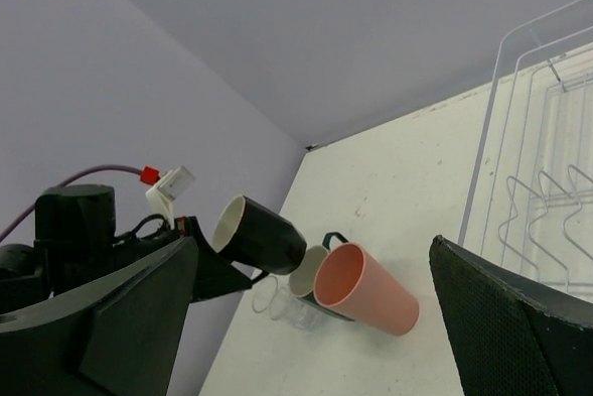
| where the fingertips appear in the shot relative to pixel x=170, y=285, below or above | above |
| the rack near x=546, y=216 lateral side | right |
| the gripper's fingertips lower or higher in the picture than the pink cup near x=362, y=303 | higher |
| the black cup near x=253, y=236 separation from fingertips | 351 mm |
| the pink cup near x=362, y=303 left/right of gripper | right |
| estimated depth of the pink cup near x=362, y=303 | 463 mm |
